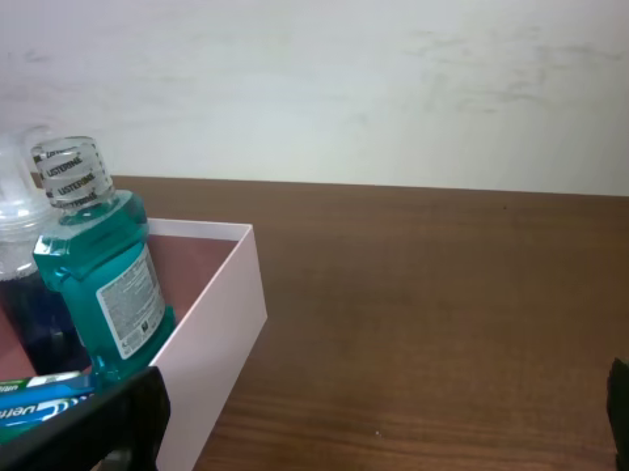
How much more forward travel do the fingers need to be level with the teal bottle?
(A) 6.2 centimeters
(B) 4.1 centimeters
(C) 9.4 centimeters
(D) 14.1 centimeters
(D) 14.1 centimeters
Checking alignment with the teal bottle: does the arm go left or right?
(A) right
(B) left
(B) left
